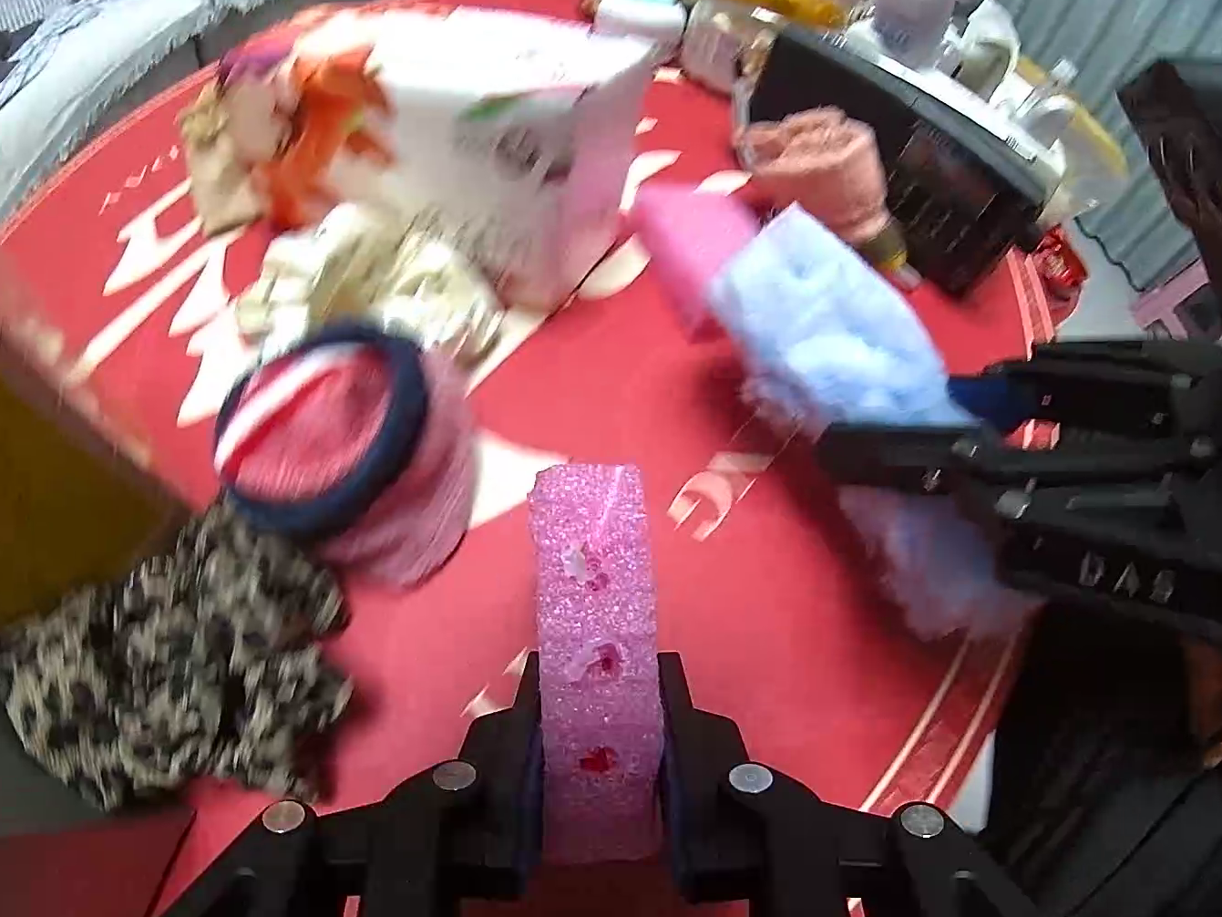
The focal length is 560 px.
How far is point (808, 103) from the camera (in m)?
0.215
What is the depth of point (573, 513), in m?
0.093
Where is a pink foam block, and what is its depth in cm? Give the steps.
Position in the image: (596, 605)
Edges: (539, 666), (657, 661)
Size in pixels = √((657 - 539)² + (666 - 661)²) = 118 px
Actual size ≈ 1.9 cm
Depth = focal length · actual size / size in pixels = 560 · 1.9 / 118 = 9.0 cm
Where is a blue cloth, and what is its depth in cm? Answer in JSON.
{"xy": [828, 332], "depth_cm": 14.2}
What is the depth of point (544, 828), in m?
0.086
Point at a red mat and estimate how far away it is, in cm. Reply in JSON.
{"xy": [673, 414], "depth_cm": 19.7}
